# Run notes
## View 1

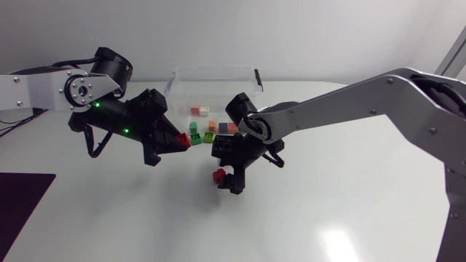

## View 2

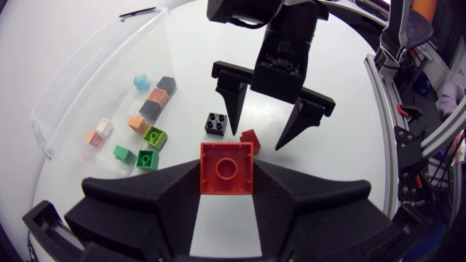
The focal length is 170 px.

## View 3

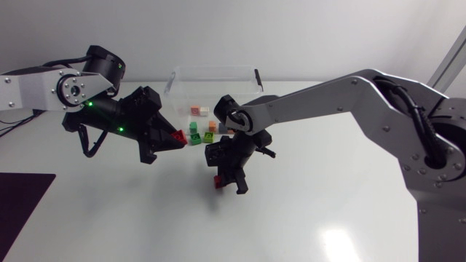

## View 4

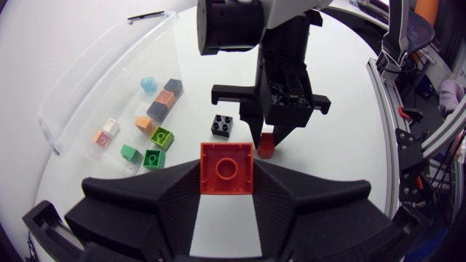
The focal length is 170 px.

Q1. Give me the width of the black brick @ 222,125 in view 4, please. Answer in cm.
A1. 3.3

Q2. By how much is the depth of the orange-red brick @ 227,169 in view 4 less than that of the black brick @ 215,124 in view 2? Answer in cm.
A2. 17.9

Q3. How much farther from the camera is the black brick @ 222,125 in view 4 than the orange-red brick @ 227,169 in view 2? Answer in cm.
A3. 18.3

